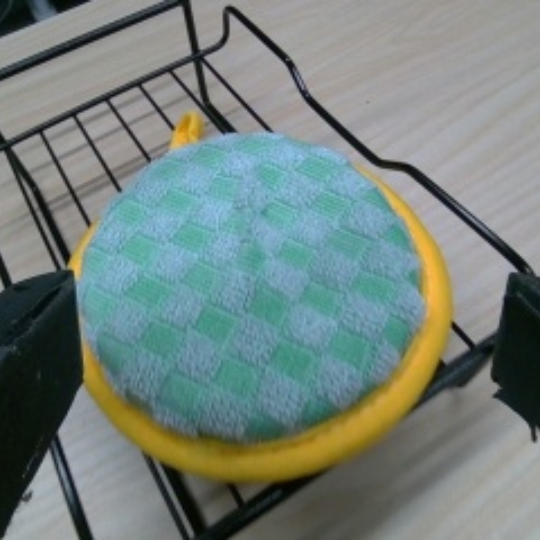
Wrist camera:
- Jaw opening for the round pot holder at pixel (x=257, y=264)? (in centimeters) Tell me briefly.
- I'd say 11.0 centimetres.
